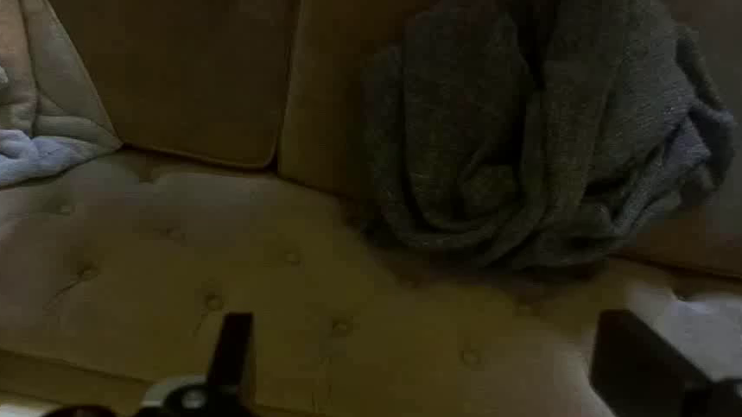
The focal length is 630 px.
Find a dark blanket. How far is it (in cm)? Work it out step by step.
Location: (542, 125)
Opposite edges: (360, 124), (724, 106)
Apparent size = sqrt((724 - 360)^2 + (124 - 106)^2) = 364 px
Physical size: about 40.7 cm
Depth = focal length * physical size / apparent size = 630 * 40.7 / 364 = 70.4 cm
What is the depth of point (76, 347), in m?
0.738
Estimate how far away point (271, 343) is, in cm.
73.9
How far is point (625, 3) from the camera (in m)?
0.640
